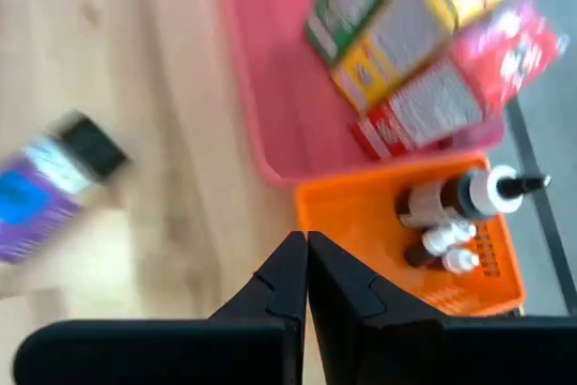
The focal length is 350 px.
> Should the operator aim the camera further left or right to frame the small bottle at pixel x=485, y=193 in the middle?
Right.
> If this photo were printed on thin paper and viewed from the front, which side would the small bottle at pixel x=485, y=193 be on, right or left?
Right.
